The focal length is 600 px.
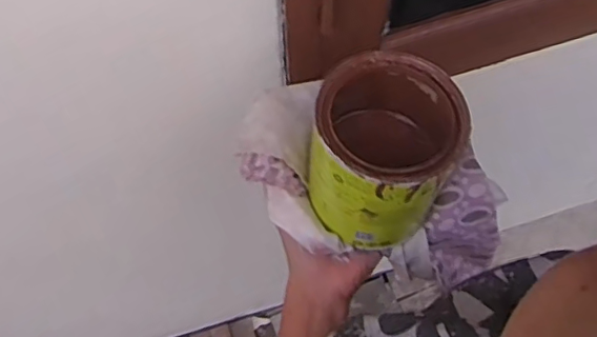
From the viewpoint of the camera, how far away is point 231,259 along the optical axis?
1422 mm

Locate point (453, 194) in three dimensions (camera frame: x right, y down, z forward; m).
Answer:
(0.127, 0.021, 0.494)

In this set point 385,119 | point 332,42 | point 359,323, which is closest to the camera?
point 359,323

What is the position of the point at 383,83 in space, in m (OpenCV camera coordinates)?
(0.062, -0.062, 0.446)

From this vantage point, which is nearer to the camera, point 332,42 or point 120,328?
point 332,42

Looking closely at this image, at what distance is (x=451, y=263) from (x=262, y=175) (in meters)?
0.19

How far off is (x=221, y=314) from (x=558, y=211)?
2.845 feet

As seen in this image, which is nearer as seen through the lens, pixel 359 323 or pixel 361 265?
pixel 359 323

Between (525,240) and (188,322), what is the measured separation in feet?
2.82

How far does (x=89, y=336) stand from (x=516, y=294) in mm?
1235

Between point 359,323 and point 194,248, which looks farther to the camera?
point 194,248

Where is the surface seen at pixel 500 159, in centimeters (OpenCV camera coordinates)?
(48.6, -2.1, 145.0)

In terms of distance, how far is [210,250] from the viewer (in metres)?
1.41

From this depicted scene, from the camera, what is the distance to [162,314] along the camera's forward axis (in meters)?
1.44

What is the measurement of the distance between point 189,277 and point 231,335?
0.18 meters

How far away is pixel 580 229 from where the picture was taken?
1522mm

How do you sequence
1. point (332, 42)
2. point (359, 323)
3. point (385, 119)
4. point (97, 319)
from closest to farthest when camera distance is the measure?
point (359, 323) < point (385, 119) < point (332, 42) < point (97, 319)

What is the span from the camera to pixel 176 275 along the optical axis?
1.40 meters

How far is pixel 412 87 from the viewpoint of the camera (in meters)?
0.45

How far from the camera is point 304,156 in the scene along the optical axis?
472 millimetres

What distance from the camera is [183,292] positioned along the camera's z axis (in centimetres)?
142.0

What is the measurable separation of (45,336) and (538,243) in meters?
1.18

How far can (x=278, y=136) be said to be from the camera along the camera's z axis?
1.520ft
